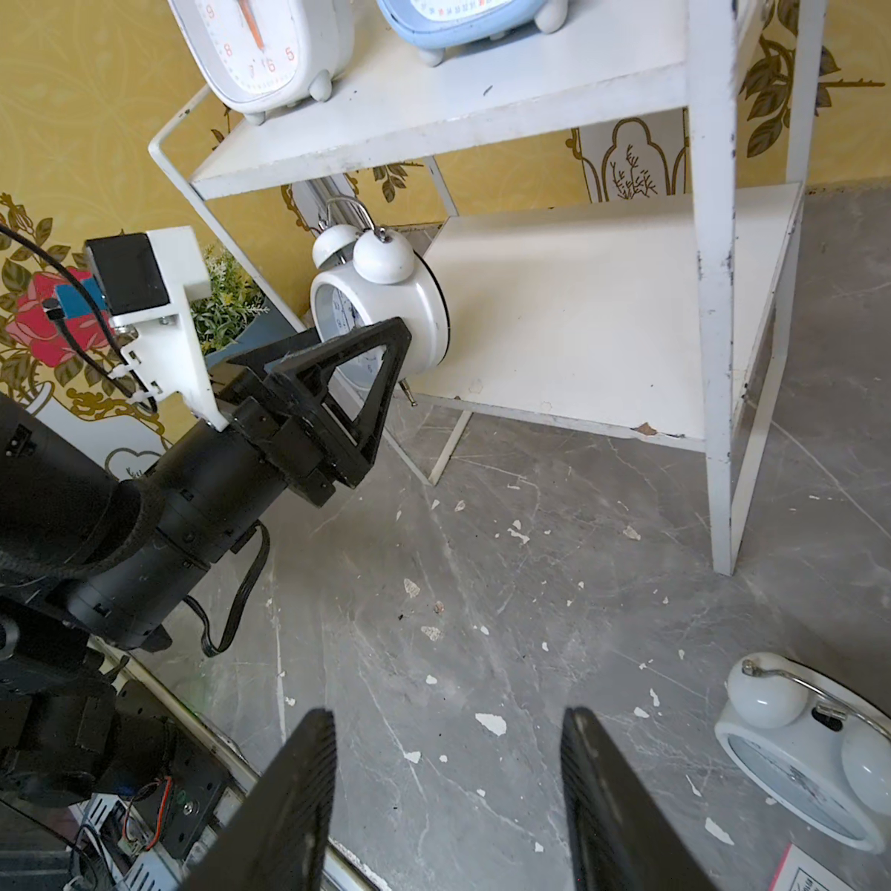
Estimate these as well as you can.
Q1. If I tell the robot to shift its gripper leftward in the camera frame, will that help it reach the round white twin-bell alarm clock seen at (830, 756)?
A1. no

Q2. If a tool sweeps the light blue clock seen at (424, 32) rightward in the camera image, does the light blue clock seen at (424, 32) get closer to the round white twin-bell alarm clock seen at (830, 756)?
A2. yes

